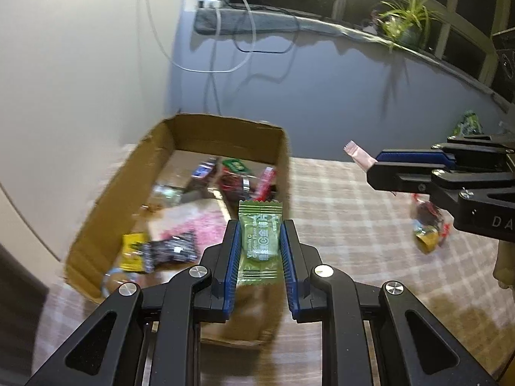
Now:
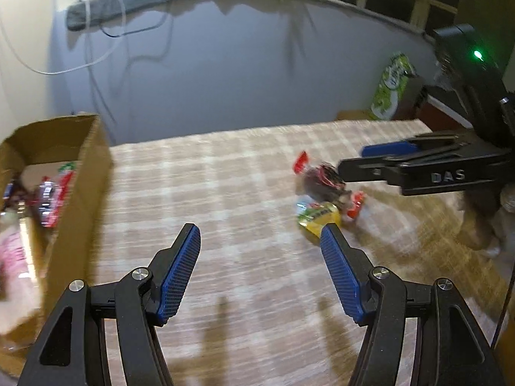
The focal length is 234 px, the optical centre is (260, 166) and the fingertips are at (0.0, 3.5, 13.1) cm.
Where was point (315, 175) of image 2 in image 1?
[426, 206]
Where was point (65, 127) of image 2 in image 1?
[241, 128]
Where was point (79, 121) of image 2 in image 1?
[262, 128]
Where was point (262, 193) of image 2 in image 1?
[391, 213]
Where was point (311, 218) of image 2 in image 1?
[424, 234]
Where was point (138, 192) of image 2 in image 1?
[307, 197]
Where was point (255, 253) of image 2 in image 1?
[390, 252]
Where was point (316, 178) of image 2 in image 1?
[427, 208]
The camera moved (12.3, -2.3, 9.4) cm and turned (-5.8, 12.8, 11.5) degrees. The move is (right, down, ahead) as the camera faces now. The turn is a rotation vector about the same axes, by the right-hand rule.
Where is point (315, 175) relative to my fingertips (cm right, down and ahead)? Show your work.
In image 1: (426, 206)
Lens distortion: too large to triangulate
Estimated depth: about 22.9 cm
Right of the camera = (x - centre x) * depth / focal length = (315 - 260) * 22.9 / 234 = 5.4 cm
Down from the camera = (y - centre y) * depth / focal length = (175 - 166) * 22.9 / 234 = 0.9 cm
From the fingertips = (right, down, depth) - fingertips = (5.4, 0.9, 22.9) - (0.0, 3.5, 13.1) = (5.4, -2.6, 9.8) cm
Between the fingers? no
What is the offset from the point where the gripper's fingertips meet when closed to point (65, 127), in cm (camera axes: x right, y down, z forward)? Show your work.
In image 1: (241, 128)
Lens distortion: too large to triangulate
Estimated depth: about 20.0 cm
Right of the camera: about -22.9 cm
Down from the camera: about -4.6 cm
From the fingertips = (right, down, depth) - fingertips = (-22.9, -4.6, 20.0) - (0.0, 3.5, 13.1) = (-22.9, -8.1, 6.9) cm
Between the fingers? no
